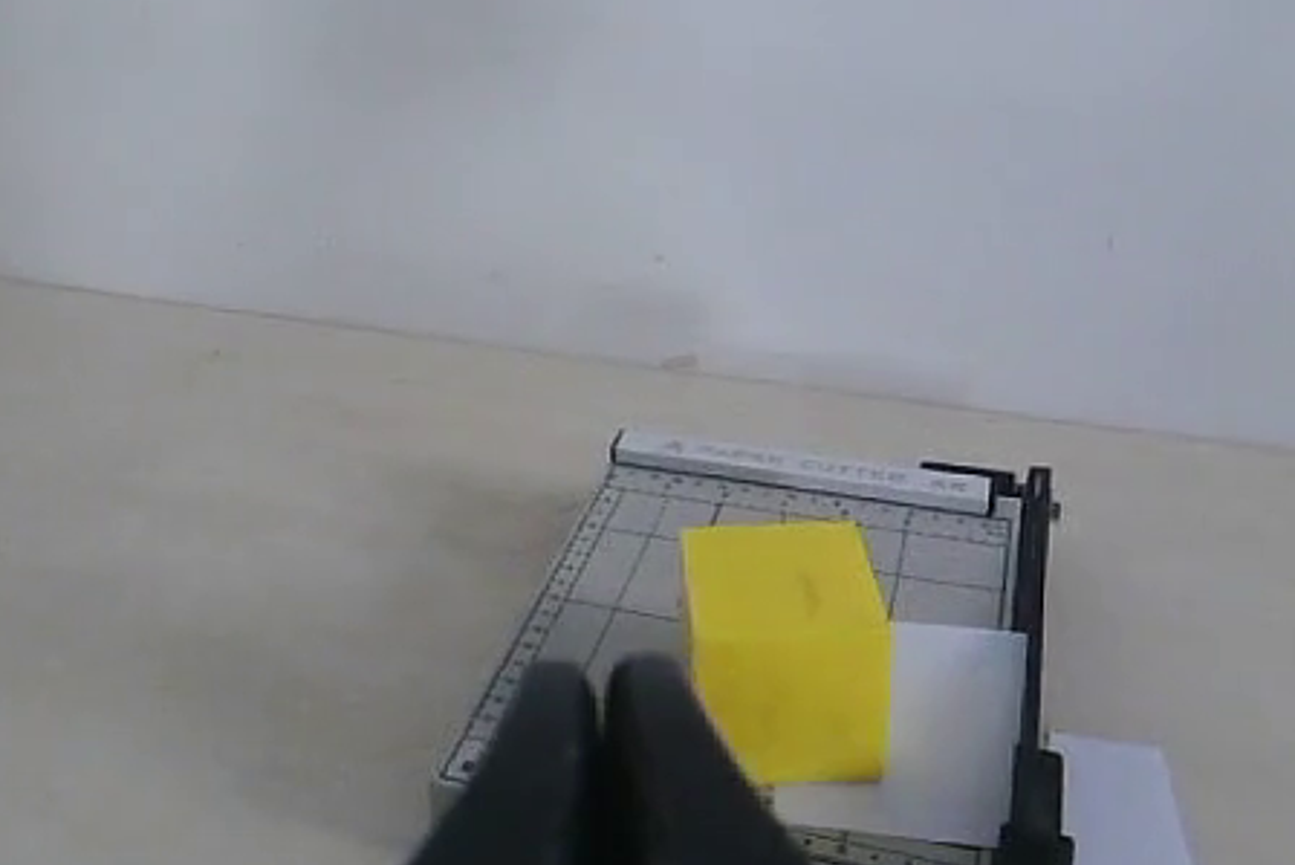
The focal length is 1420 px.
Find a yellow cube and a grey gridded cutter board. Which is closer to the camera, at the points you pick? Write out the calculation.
Yellow cube: at (781, 600), depth ≈ 45.0 cm
Grey gridded cutter board: at (938, 527), depth ≈ 59.0 cm
Comparison: 45.0 < 59.0
Closer: yellow cube
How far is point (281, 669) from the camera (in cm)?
57.9
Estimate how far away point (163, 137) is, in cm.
82.8
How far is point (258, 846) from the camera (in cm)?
49.5
